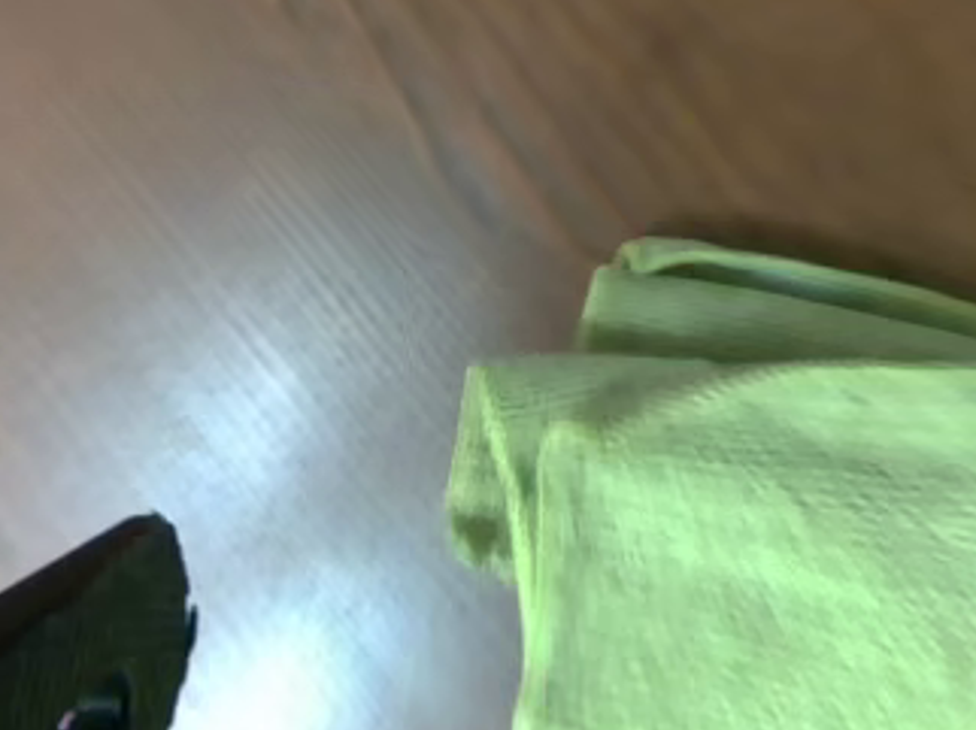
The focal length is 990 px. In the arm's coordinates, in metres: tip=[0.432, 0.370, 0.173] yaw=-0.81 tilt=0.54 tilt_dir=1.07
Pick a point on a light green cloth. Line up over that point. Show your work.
Light green cloth: pixel (756, 486)
Going straight down, the gripper lands at: (692, 432)
Error right in the image ≈ 0.014 m
Error up in the image ≈ -0.012 m
Image right, in the arm's axes = (cos(yaw), sin(yaw)) = (cos(-0.81), sin(-0.81)) = (0.689, -0.724)
Image up, in the arm's axes = (-sin(yaw), cos(yaw)) = (0.724, 0.689)
Move = error right × image right + error up × image up = 0.014 × (0.689, -0.724) + (-0.012) × (0.724, 0.689) = (0.001, -0.018) m
Goal = tip + move = (0.432, 0.370) + (0.001, -0.018) = (0.433, 0.352) m
Length of the move = √(0.001² + (-0.018)²) = 0.018 m
Lined up before moving (within 0.02 m)? 0.018 < 0.02, so yes
